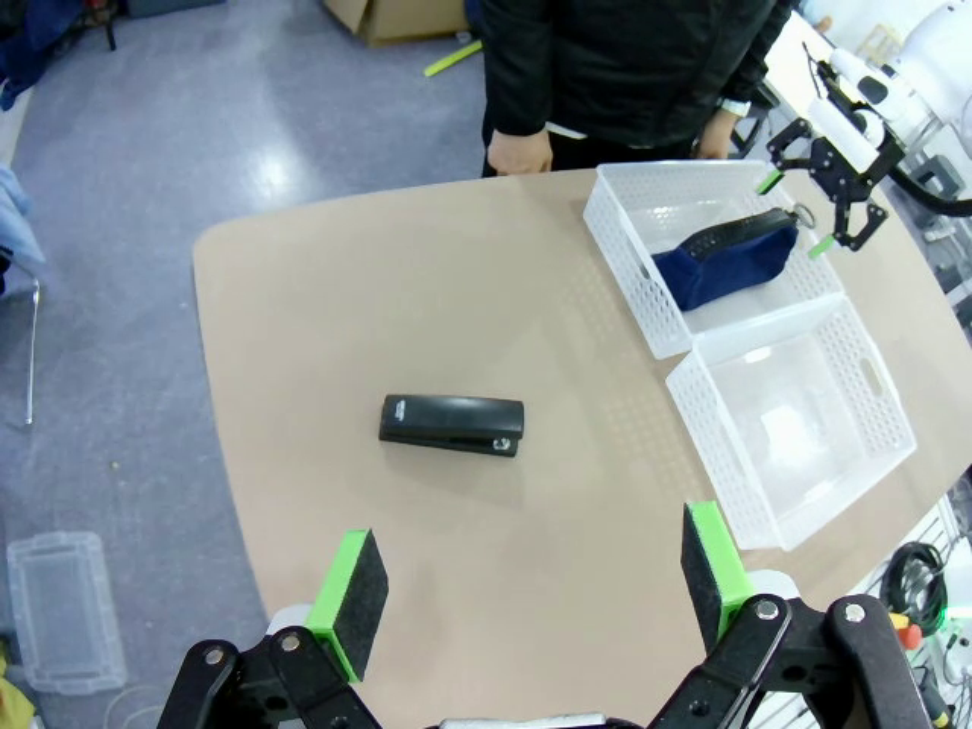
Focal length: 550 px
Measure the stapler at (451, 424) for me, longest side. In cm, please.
~11.3 centimetres.
